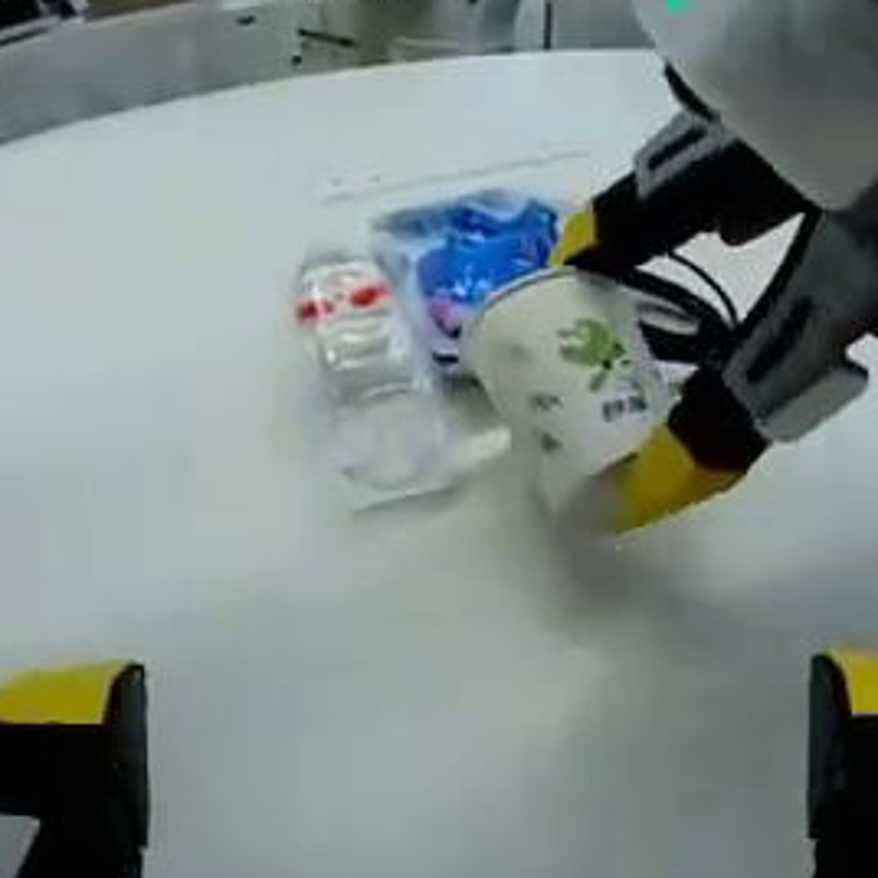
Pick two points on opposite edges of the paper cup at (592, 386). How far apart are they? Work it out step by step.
Physical size ≈ 5.4 cm
Endpoints: (513, 427), (650, 357)
Apparent size = √((650 - 513)² + (427 - 357)²) = 154 px
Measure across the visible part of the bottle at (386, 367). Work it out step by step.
Physical size ≈ 5.1 cm
Endpoints: (324, 383), (429, 357)
Apparent size = √((429 - 324)² + (383 - 357)²) = 108 px
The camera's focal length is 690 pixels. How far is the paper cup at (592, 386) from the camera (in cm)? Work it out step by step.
Depth = focal length · physical size / apparent size = 690 · 5.4 / 154 = 24.2 cm
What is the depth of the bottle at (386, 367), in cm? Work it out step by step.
Depth = focal length · physical size / apparent size = 690 · 5.1 / 108 = 32.6 cm
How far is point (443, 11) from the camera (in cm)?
314.5
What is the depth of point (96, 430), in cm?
31.2
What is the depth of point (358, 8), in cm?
343.9
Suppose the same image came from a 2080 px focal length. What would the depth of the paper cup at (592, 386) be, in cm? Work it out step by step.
Depth = focal length · physical size / apparent size = 2080 · 5.4 / 154 = 72.9 cm
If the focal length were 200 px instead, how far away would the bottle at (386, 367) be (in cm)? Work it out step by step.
Depth = focal length · physical size / apparent size = 200 · 5.1 / 108 = 9.4 cm
